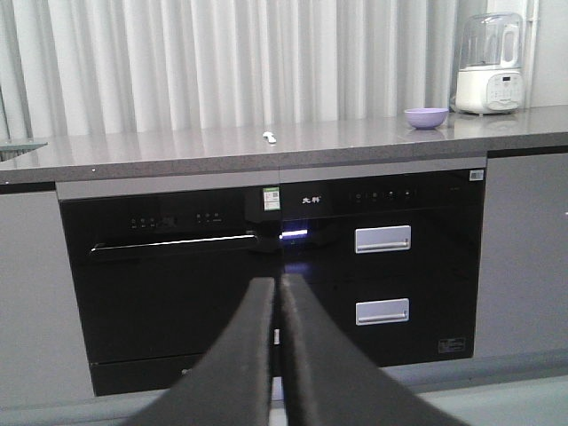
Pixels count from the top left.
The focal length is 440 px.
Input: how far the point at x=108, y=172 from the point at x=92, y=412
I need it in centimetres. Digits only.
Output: 74.4
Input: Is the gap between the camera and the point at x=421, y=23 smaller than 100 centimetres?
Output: no
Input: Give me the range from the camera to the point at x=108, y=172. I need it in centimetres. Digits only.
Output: 114.6
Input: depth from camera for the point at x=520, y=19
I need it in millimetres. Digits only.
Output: 1586
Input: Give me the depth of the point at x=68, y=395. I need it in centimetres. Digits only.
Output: 130.8
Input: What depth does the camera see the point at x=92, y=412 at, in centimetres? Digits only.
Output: 133.3
